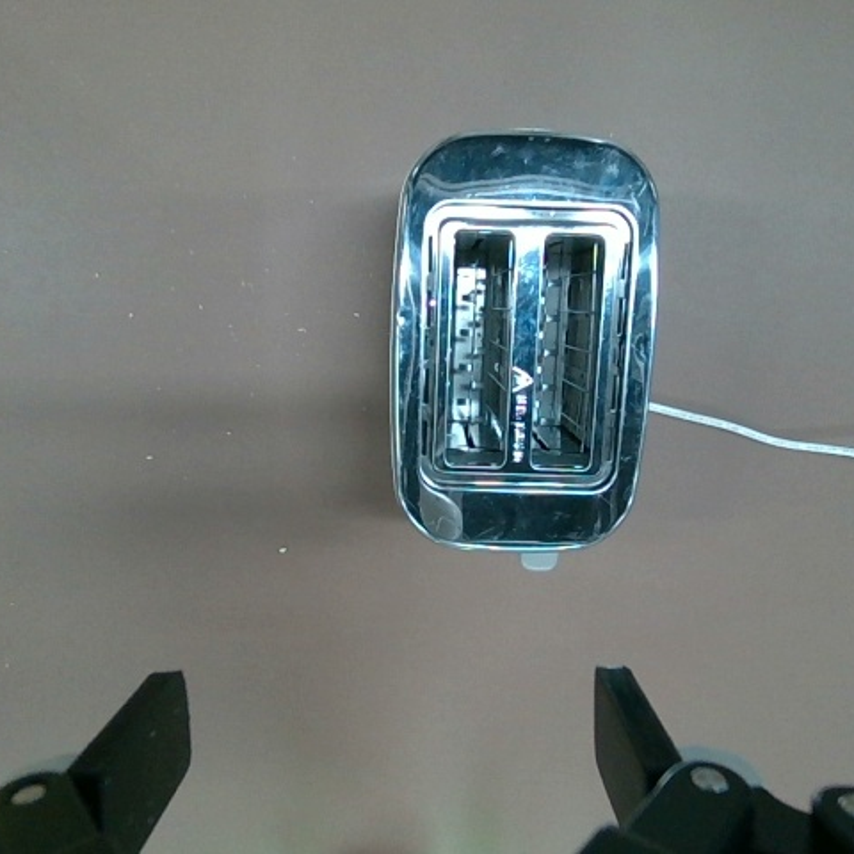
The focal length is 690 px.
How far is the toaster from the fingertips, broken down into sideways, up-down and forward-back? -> right 6.4 centimetres, then up 7.4 centimetres, then forward 25.3 centimetres
